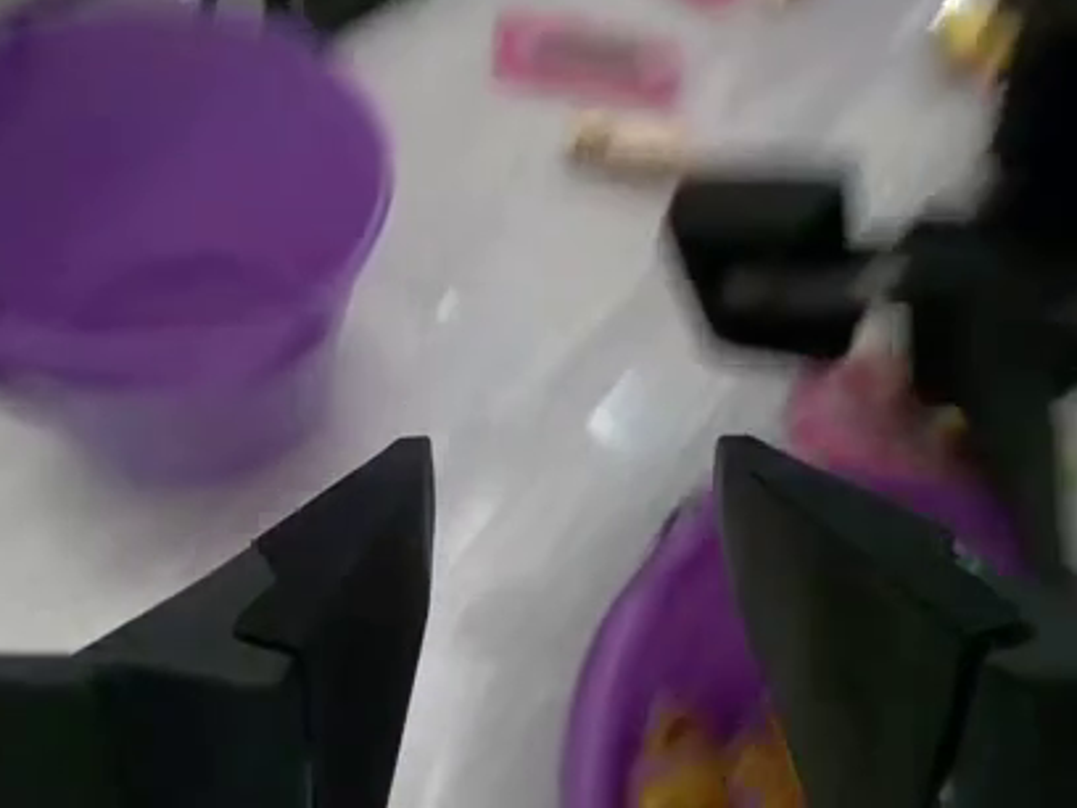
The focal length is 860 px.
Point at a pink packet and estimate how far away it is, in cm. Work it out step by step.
Location: (563, 56)
Edge pixels: (497, 39), (679, 83)
Size in pixels = √((679 - 497)² + (83 - 39)²) = 187 px
Real size ≈ 10.9 cm
Depth = focal length · real size / size in pixels = 860 · 10.9 / 187 = 50.1 cm
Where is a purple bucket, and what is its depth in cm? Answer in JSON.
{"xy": [135, 175], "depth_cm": 32.7}
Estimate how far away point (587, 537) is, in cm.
33.7
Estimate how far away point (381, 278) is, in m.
0.388
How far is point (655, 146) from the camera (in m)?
0.445
